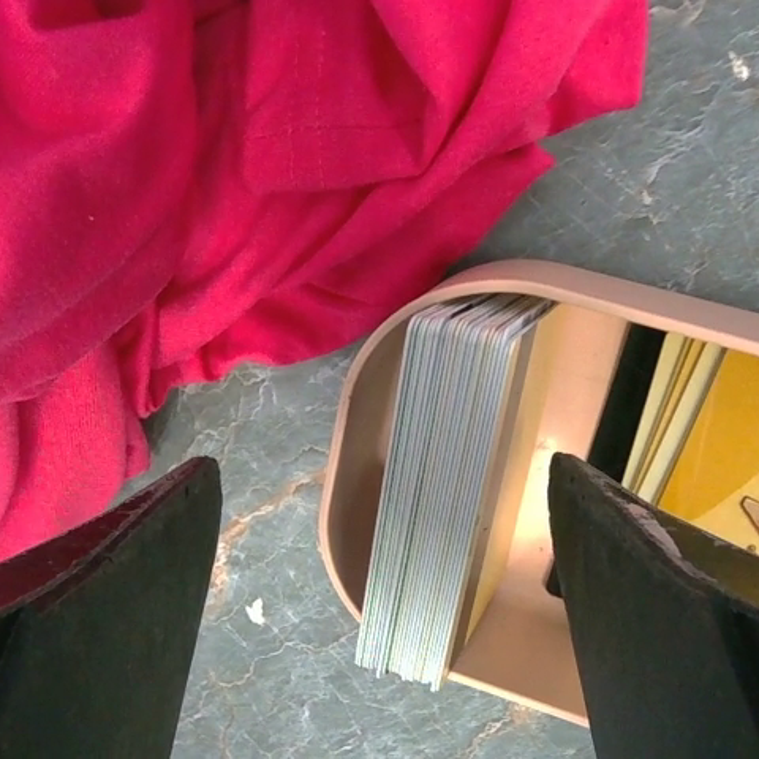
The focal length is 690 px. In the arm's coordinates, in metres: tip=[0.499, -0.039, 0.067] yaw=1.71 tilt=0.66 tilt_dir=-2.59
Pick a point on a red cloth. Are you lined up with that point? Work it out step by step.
Red cloth: pixel (70, 201)
Spot straight below the gripper: (381, 466)
Gap right in the picture ≈ -0.051 m
Gap up in the picture ≈ 0.057 m
Picture right, in the arm's axes = (cos(yaw), sin(yaw)) = (cos(1.71), sin(1.71)) = (-0.139, 0.990)
Picture up, in the arm's axes = (-sin(yaw), cos(yaw)) = (-0.990, -0.139)
Move = gap right × picture right + gap up × picture up = -0.051 × (-0.139, 0.990) + 0.057 × (-0.990, -0.139) = (-0.049, -0.058) m
New position = tip + move = (0.499, -0.039) + (-0.049, -0.058) = (0.450, -0.097) m
Distance to move = √((-0.049)² + (-0.058)²) = 0.076 m
Lined up (within 0.02 m)? 0.076 ≥ 0.02, so no
